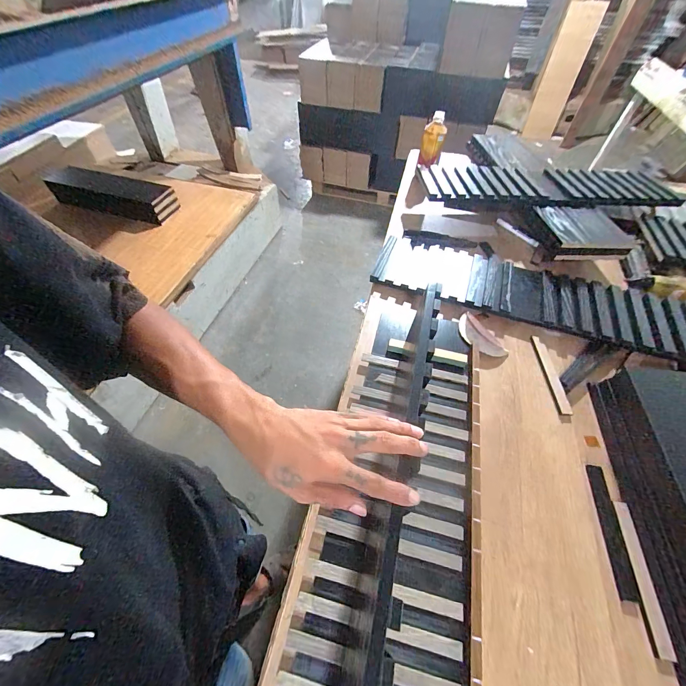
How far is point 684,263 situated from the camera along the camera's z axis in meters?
0.789

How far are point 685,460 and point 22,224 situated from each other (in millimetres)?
876

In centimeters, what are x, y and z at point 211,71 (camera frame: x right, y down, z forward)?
(-85.1, -175.8, 207.3)

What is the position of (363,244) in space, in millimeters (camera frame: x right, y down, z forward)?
(151, -710, 2301)

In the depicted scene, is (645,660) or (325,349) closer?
(645,660)

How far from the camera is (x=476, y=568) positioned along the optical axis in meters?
0.415

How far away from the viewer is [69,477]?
0.198m

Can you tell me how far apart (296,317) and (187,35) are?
125.8cm

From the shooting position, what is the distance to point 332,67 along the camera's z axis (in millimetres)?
2103

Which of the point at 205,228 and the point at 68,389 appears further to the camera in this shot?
the point at 205,228

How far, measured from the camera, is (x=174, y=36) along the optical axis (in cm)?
101.2

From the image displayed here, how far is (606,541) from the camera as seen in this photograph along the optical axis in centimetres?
47.0

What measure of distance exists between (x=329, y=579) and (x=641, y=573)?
0.431 metres

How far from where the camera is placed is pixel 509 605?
16.53 inches

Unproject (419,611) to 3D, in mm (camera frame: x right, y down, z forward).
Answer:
(96, 336, 401)

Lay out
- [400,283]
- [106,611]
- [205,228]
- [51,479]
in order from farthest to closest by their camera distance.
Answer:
[205,228], [400,283], [106,611], [51,479]

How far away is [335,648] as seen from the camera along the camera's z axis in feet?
1.243

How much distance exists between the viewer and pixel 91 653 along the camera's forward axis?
202 mm

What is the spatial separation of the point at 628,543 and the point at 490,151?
1.155 meters

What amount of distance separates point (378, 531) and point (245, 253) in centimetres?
187.9

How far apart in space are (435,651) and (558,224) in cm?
89.0

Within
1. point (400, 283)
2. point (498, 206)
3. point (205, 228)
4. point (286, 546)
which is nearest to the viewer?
point (400, 283)
